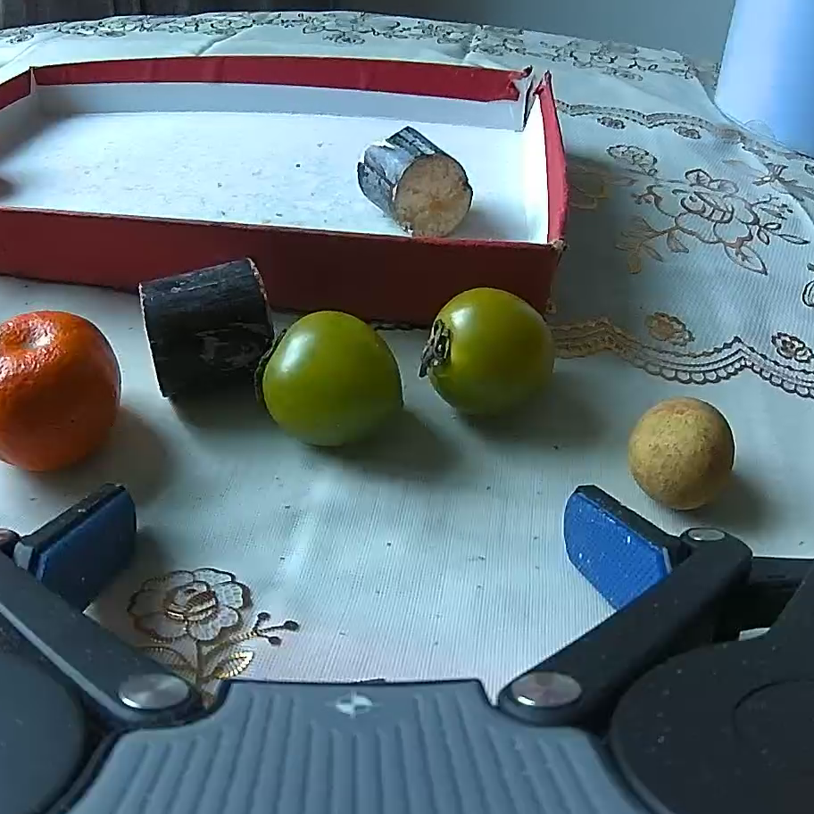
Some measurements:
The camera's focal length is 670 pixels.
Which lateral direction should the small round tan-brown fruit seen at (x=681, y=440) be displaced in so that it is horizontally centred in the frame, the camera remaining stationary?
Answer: left
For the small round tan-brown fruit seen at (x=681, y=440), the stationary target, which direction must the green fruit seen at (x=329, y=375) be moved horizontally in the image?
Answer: right
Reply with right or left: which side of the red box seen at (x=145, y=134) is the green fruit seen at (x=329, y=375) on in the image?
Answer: right
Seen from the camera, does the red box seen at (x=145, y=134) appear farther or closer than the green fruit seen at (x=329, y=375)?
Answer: farther
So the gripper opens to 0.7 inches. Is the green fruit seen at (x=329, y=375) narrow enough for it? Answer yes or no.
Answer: no
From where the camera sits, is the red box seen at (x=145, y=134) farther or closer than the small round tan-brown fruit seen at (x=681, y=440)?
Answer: farther
